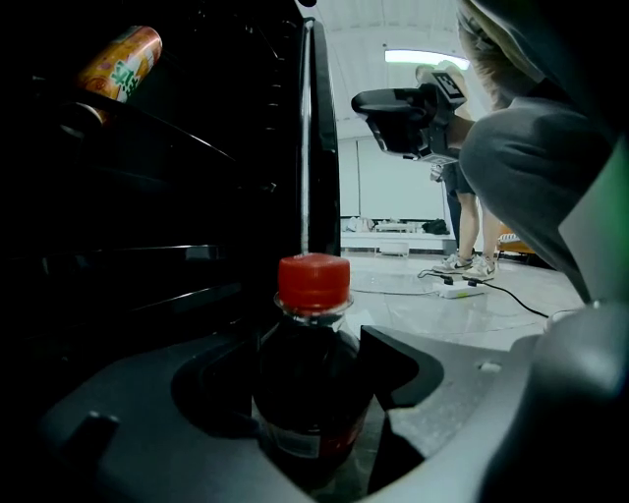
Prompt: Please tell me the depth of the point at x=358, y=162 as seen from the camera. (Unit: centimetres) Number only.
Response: 296.6

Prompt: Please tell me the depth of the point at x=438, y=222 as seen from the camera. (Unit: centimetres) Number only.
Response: 194.8

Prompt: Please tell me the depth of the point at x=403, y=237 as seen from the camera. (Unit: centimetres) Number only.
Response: 216.1

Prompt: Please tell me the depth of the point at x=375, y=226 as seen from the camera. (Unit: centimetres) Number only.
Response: 249.3

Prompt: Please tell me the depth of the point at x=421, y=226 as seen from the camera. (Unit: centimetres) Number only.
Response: 218.8

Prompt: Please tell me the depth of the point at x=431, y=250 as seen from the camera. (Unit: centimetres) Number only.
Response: 196.8

